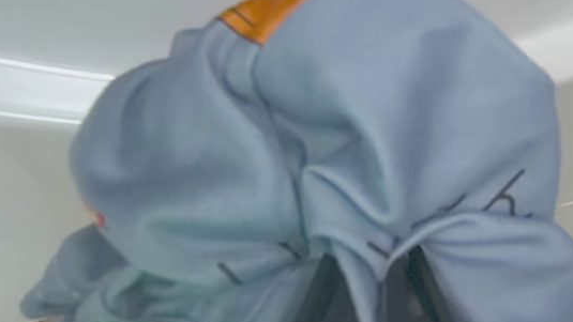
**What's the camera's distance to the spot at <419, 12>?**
81 millimeters

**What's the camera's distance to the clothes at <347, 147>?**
86 millimeters

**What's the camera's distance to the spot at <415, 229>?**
87 millimeters

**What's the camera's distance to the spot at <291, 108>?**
88 millimeters

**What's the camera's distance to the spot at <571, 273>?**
88 millimeters

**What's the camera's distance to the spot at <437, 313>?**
78 millimeters

